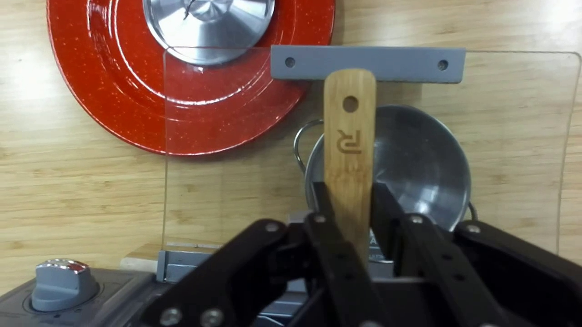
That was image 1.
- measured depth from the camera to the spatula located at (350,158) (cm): 16.0
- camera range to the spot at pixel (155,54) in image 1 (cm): 31.1
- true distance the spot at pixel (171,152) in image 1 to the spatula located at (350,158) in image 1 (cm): 18.8
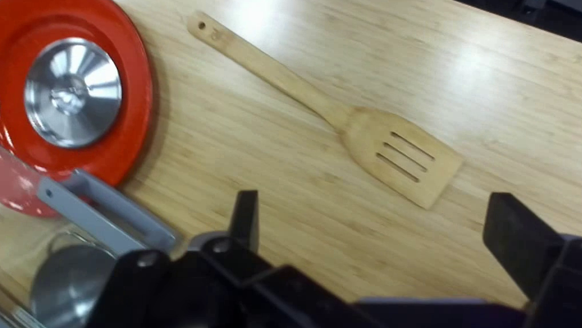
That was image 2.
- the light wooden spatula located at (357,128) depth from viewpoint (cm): 39.7
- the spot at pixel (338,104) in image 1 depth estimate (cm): 15.7
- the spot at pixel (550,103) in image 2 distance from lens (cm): 36.5
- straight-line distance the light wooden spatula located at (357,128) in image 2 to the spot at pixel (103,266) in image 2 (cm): 29.5
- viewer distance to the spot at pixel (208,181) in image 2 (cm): 43.8
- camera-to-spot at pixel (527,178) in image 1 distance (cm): 29.1
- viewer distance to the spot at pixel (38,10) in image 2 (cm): 46.4
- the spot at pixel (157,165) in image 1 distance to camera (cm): 31.6
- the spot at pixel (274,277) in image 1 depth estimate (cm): 11.9
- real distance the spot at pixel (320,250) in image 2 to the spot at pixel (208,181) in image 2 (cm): 13.4
